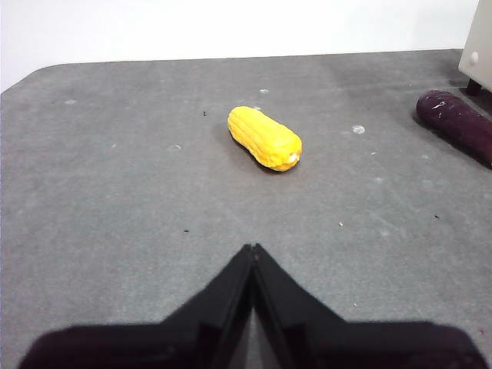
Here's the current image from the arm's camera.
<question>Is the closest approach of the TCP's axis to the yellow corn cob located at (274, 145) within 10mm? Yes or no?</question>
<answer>no</answer>
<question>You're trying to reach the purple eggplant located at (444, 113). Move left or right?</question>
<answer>right</answer>
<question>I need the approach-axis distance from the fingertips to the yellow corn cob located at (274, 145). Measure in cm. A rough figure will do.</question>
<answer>about 24cm</answer>
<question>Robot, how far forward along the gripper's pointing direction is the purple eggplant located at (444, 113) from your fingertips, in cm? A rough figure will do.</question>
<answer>about 31cm</answer>
